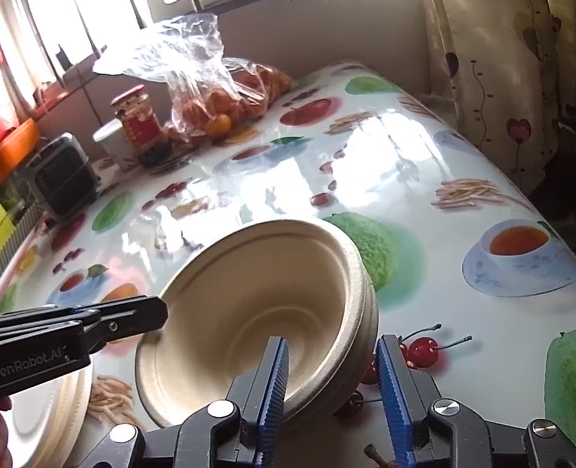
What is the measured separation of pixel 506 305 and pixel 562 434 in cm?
13.2

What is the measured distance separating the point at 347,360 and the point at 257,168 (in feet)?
1.02

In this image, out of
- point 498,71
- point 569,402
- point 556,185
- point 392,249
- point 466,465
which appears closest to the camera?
point 466,465

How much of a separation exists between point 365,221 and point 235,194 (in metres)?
0.16

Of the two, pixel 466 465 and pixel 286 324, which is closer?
pixel 466 465

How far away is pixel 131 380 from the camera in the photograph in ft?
0.72

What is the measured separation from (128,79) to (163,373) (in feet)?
2.53

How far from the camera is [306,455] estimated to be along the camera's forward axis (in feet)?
0.48

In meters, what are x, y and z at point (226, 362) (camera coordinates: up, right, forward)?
(-0.072, -0.037, 0.178)

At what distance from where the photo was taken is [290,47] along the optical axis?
25.43 inches

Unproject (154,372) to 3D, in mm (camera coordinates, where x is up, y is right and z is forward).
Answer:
(-70, -71, 152)

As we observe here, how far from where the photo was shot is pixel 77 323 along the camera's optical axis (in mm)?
111

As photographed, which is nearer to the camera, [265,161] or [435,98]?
[265,161]

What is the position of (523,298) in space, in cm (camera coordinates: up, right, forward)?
(-3.7, 14.1, 16.1)

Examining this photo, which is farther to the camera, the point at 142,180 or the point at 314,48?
the point at 314,48

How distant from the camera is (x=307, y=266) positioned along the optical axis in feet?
0.57

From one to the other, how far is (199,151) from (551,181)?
64.8 cm

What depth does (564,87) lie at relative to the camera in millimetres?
558

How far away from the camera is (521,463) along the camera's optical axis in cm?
5.0

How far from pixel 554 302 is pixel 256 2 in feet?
2.40

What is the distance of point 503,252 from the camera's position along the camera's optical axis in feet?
0.62

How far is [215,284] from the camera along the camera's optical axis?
19.4 centimetres

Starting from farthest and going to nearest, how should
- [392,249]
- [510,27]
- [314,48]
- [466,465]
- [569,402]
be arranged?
1. [314,48]
2. [510,27]
3. [392,249]
4. [569,402]
5. [466,465]
